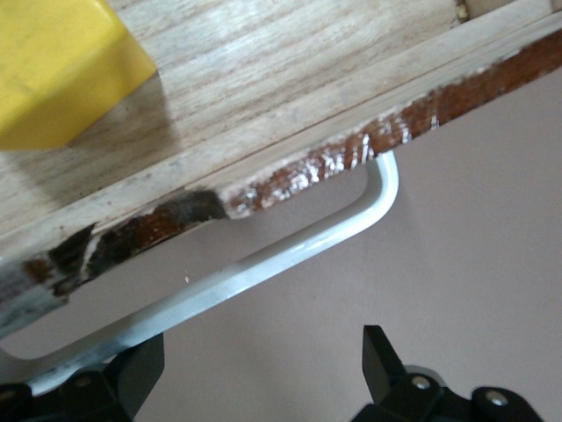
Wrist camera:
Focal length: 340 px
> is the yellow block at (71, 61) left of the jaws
yes
